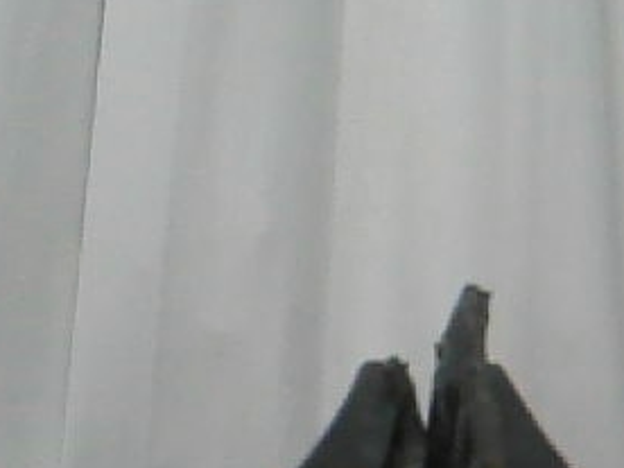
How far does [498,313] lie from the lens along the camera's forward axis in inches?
32.55

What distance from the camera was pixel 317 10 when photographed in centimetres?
82.5

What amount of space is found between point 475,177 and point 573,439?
0.212 meters

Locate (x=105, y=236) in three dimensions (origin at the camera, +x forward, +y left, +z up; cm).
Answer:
(83.2, 14.9, -0.1)

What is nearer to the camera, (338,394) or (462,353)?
(462,353)

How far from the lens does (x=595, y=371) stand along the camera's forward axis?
82.4cm

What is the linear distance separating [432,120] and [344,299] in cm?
15.2

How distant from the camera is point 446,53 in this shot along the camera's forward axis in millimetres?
829

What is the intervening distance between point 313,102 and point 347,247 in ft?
0.369

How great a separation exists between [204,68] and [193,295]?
0.165m

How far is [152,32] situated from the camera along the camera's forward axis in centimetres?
81.7

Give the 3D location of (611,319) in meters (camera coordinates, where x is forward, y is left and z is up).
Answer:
(0.820, -0.225, -0.065)

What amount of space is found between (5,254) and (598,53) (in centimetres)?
46.0

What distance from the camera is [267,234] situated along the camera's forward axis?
0.825 meters

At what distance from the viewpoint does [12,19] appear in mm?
823

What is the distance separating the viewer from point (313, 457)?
101 millimetres

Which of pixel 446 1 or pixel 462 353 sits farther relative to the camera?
pixel 446 1

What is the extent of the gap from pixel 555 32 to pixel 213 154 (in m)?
0.267

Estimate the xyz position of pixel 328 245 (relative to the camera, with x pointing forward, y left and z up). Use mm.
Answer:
(847, -13, -9)

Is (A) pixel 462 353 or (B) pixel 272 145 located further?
(B) pixel 272 145

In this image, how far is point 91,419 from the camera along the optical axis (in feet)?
2.778
